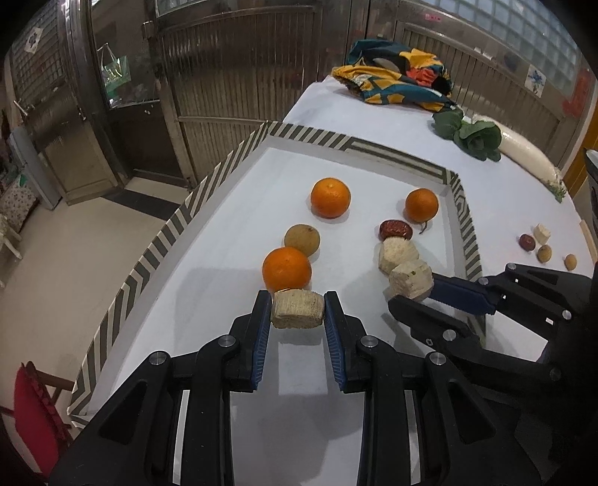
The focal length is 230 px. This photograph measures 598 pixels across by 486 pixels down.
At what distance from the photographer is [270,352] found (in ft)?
0.431

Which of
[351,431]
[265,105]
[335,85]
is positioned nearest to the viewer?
[351,431]

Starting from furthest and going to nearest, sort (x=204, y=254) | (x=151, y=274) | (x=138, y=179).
(x=138, y=179)
(x=204, y=254)
(x=151, y=274)

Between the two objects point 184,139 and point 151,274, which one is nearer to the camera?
point 151,274

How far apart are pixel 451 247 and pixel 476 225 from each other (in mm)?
69

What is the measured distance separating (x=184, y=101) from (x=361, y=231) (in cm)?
96.6

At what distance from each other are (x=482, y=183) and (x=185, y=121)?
42.03 inches

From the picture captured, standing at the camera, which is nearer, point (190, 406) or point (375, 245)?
point (190, 406)

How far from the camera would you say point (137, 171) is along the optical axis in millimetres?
1438

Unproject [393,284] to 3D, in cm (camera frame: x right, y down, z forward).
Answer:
(6.1, 2.5, 13.5)

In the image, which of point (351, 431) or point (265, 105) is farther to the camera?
point (265, 105)

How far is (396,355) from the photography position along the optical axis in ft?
0.226

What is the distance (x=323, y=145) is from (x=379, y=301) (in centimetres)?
17.3

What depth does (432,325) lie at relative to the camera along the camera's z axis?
0.100 m

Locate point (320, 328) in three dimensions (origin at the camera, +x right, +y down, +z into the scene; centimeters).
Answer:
(1.6, 5.4, 14.1)

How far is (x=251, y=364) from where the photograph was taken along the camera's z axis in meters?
0.071

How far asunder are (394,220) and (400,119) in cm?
29.2

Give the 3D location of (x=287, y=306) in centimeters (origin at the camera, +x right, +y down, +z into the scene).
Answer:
(-0.4, 2.9, 10.6)

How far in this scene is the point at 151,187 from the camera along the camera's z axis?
4.591ft

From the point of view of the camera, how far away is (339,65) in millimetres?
510

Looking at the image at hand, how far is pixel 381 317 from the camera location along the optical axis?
14.6 cm

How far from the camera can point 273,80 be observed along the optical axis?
61.2 centimetres

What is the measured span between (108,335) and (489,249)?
0.342 metres
